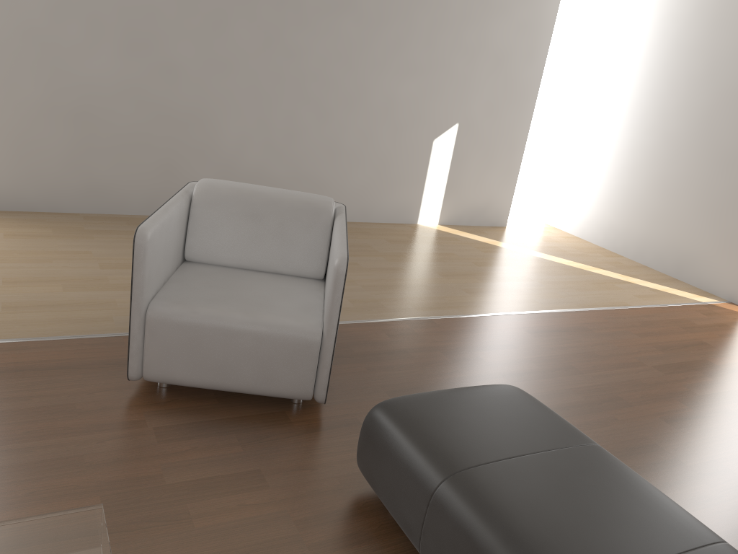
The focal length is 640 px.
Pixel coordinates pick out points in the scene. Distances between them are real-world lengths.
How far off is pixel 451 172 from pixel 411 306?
2353mm

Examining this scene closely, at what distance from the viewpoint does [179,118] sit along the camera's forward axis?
4.56 meters

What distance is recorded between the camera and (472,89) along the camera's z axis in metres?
5.60

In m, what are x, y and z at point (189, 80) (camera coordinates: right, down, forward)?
(-1.26, -1.38, 4.50)

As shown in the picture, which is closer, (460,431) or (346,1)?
(460,431)

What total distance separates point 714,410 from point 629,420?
1.91 feet

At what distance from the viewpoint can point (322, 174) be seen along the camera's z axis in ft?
17.2

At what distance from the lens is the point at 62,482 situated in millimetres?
1925

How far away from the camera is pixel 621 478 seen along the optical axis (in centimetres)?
181

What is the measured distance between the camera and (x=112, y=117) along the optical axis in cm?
435

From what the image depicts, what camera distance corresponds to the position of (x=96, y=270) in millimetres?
3546

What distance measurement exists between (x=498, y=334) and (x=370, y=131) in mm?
2370

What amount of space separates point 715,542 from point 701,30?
492 cm

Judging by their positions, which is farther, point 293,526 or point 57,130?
point 57,130

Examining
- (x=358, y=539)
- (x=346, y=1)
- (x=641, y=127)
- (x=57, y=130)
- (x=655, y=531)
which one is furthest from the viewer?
(x=641, y=127)

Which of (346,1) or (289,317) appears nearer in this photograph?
(289,317)

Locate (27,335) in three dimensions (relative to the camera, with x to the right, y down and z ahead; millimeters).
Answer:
(-1456, 251, 2727)

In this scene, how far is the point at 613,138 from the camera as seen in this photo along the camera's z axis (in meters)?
6.06

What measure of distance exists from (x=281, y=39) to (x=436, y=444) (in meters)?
3.71

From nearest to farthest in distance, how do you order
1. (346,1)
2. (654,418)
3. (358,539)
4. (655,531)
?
(655,531), (358,539), (654,418), (346,1)

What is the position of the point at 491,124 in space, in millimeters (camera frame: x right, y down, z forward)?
(1121, -1391, 5831)

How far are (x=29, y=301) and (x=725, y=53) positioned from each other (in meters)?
5.27

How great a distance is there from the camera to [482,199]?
20.0 feet
